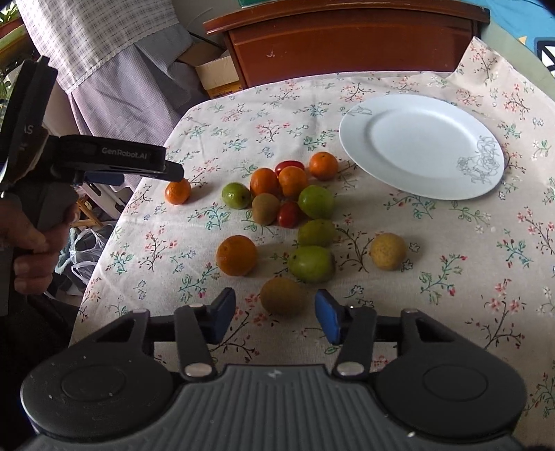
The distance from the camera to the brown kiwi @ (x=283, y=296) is 17.8 centimetres.
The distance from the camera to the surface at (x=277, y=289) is 18.1 centimetres.
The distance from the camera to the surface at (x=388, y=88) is 33.4 centimetres.
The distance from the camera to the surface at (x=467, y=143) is 23.1 centimetres.
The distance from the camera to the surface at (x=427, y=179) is 21.4 centimetres.
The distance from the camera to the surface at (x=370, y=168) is 23.6 centimetres.
